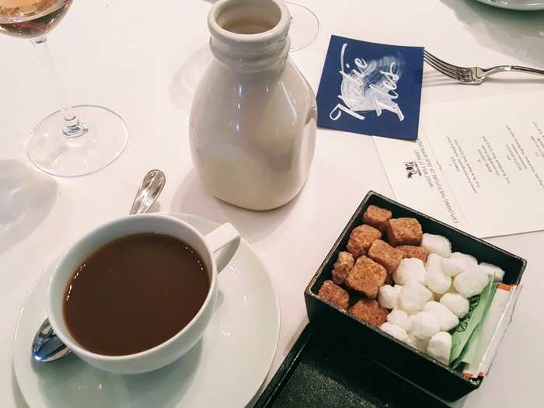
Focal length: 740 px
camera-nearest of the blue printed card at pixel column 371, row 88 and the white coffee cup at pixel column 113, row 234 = The white coffee cup.
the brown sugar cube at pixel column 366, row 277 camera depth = 45 centimetres.
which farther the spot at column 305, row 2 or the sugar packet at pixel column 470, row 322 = The spot at column 305, row 2.
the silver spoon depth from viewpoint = 43 centimetres.
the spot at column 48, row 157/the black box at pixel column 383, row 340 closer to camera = The black box at pixel column 383, row 340.
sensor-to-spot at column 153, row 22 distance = 68 centimetres.
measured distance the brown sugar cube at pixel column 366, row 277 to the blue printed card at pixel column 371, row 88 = 21 centimetres.
